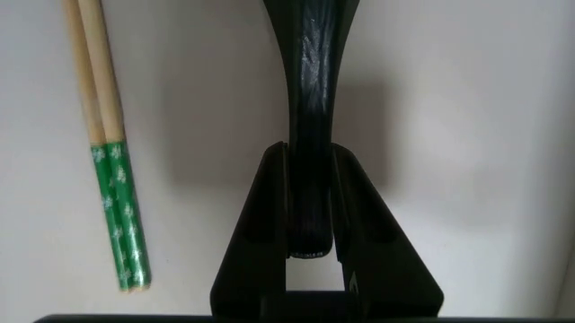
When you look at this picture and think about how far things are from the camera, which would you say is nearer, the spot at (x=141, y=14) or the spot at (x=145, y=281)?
spot at (x=141, y=14)
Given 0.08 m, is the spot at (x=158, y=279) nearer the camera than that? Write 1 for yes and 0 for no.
0
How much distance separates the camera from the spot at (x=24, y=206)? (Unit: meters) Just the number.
0.166
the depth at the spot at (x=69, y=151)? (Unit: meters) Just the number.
0.160
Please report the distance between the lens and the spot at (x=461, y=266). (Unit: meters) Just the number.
0.162
